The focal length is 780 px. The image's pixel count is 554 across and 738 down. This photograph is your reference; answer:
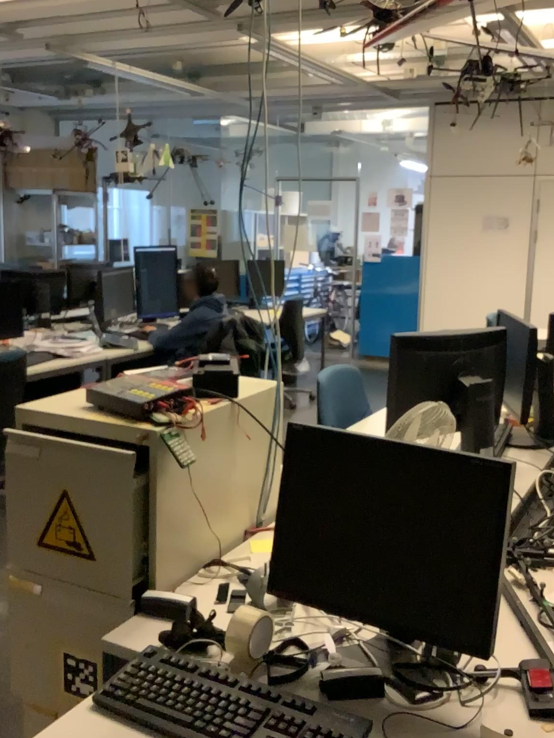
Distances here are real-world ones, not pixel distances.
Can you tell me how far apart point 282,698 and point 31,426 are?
907 millimetres

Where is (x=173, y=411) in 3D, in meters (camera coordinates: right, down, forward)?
(-0.24, 0.10, 1.84)

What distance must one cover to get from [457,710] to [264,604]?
19.6 inches

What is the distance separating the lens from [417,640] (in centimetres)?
149

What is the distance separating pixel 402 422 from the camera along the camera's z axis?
6.67 feet

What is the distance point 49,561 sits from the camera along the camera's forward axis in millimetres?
1828

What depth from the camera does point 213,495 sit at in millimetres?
1990

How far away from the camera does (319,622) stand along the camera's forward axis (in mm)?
1624

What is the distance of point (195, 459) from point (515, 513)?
3.57 feet

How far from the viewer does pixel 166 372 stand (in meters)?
1.98

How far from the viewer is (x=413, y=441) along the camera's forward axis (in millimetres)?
1861

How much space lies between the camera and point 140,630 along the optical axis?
5.30 feet

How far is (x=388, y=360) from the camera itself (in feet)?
8.33

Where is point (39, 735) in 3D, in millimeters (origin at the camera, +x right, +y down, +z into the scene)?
(-381, 586, 1293)

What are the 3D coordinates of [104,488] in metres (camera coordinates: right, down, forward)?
(-0.38, 0.26, 1.76)

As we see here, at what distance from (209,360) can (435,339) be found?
2.84 feet
